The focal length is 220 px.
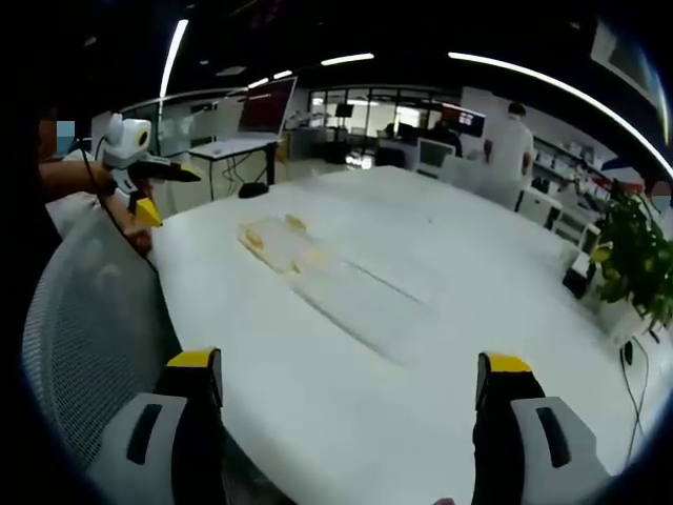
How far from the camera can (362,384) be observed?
199 millimetres

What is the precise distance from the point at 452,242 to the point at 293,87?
707 millimetres

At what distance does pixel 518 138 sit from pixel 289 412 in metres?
2.863

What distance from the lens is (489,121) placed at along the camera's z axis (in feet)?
8.071

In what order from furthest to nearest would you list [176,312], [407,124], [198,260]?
[407,124], [198,260], [176,312]

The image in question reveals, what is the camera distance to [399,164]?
4.362 metres

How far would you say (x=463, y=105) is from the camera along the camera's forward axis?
3.694 m

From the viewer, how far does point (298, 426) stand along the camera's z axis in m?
0.155

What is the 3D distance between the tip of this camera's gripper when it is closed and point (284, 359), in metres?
0.130

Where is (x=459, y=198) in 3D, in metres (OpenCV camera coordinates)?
(0.473, -0.239, 0.821)

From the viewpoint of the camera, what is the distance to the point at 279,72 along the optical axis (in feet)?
13.567

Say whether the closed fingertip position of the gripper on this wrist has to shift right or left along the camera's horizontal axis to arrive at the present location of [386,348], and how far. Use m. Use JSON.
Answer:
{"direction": "right", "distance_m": 0.036}

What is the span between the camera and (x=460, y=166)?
3.295 ft

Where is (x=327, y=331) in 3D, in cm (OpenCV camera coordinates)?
(-2.1, 9.1, 25.4)

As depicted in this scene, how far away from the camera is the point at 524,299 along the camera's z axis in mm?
320

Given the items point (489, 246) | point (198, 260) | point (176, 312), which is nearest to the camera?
point (176, 312)

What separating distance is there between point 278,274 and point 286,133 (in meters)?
4.967

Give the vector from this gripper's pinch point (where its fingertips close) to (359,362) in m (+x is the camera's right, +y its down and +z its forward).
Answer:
(0.004, 0.060, 0.094)

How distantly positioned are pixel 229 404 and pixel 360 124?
595.5cm

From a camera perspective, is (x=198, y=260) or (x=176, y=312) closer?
(x=176, y=312)

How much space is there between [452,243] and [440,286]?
17.6 centimetres

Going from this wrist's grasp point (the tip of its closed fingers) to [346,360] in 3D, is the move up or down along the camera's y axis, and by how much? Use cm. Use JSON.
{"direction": "down", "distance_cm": 5.8}

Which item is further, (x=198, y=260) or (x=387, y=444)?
(x=198, y=260)

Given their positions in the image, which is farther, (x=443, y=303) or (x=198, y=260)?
(x=198, y=260)

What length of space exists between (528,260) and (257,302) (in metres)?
0.634

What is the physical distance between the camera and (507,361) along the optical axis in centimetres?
7.6

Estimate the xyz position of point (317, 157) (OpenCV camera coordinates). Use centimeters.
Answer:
(-68.0, -237.4, 498.7)
